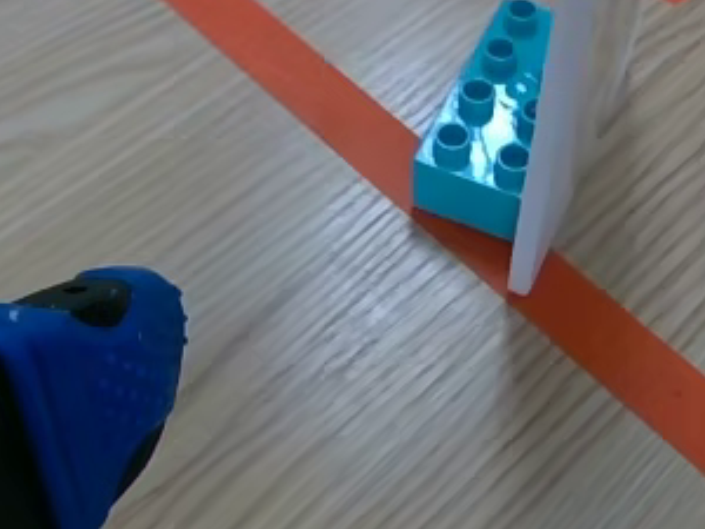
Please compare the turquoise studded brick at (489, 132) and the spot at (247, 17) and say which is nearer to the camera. The turquoise studded brick at (489, 132).
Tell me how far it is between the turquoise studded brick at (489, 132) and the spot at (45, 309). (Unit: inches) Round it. 6 in.
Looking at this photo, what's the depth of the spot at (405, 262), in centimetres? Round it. 23 cm.
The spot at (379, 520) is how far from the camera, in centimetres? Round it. 20 cm.
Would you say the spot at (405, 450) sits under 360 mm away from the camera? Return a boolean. True
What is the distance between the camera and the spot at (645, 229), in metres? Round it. 0.23 m.
